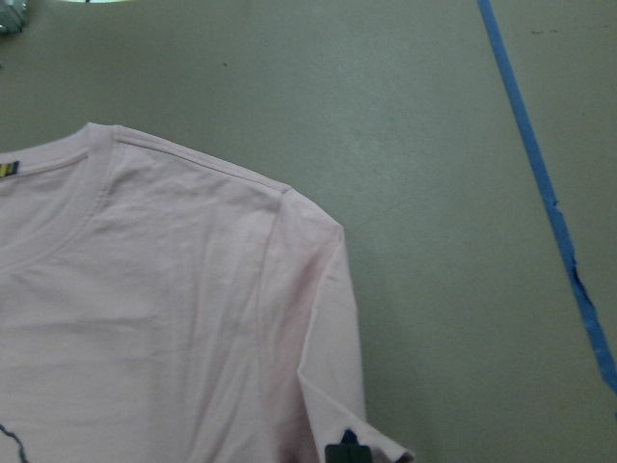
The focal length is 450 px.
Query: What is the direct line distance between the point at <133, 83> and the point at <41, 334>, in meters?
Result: 0.192
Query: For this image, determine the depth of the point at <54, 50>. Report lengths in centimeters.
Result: 35.5
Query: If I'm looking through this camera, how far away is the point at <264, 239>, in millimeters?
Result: 294
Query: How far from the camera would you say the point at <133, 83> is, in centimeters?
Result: 34.3
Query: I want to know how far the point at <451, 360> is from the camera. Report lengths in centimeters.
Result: 26.7
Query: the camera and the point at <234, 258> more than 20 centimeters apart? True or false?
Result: True
